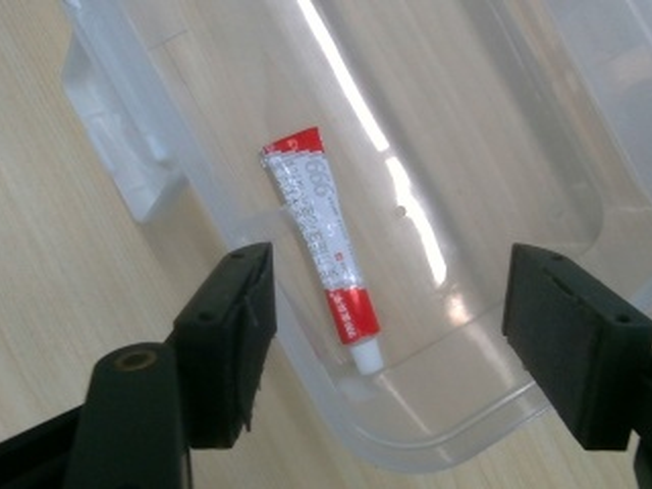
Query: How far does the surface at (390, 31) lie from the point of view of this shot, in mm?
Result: 243
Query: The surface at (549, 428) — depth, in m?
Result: 0.240
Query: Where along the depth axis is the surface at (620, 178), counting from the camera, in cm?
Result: 24.5
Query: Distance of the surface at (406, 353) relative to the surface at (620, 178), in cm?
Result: 15.9
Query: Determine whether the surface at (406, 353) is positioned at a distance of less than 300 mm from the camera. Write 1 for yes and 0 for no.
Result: 1
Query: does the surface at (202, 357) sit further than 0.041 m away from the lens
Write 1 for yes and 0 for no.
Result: 1
